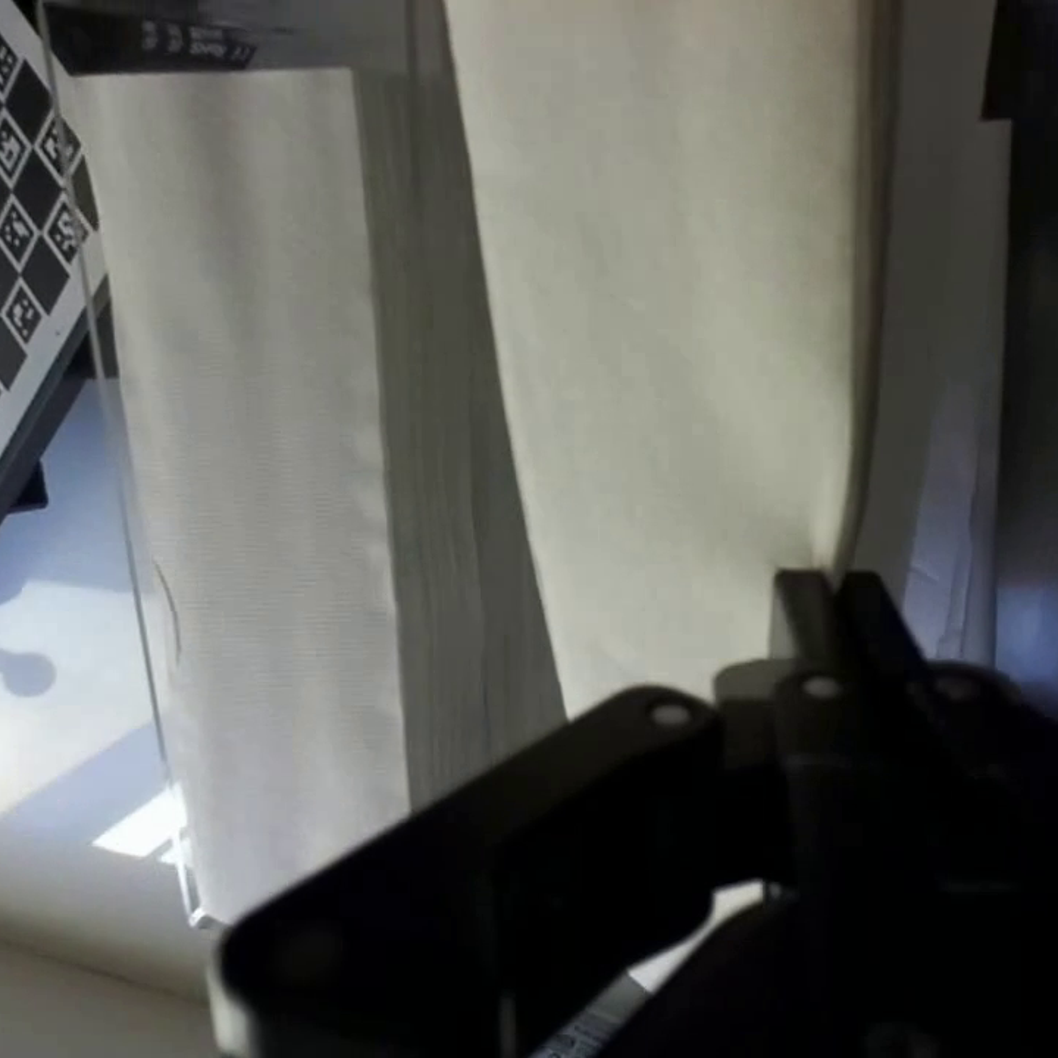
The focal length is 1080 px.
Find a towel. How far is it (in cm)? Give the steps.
Location: (667, 293)
Endpoints: (498, 357), (869, 357)
Apparent span = 869 - 498 = 371 px
True span ≈ 6.1 cm
Distance from the camera = focal length · true span / apparent span = 1080 · 6.1 / 371 = 17.8 cm
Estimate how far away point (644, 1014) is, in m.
0.084
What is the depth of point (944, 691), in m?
0.129
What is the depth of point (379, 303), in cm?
23.8
